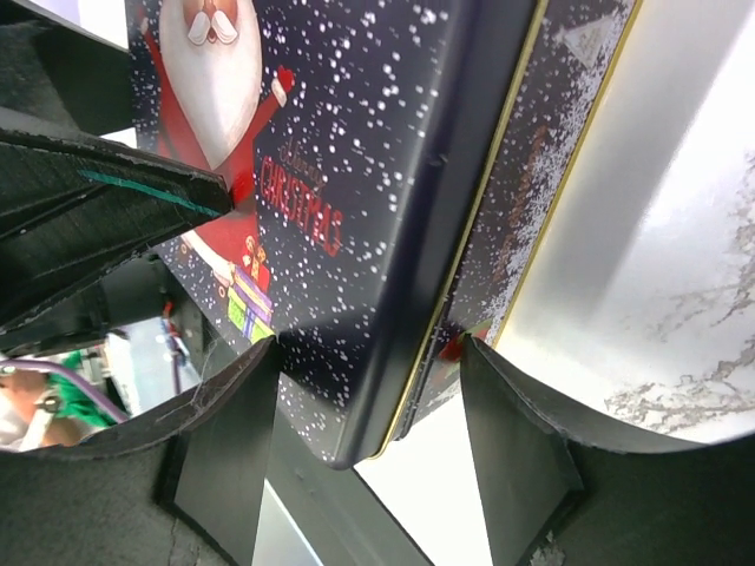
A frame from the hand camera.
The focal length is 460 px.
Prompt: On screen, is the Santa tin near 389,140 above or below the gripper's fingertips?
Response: above

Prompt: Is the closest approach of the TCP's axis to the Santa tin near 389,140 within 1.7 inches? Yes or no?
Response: no

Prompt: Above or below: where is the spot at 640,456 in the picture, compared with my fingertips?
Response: below

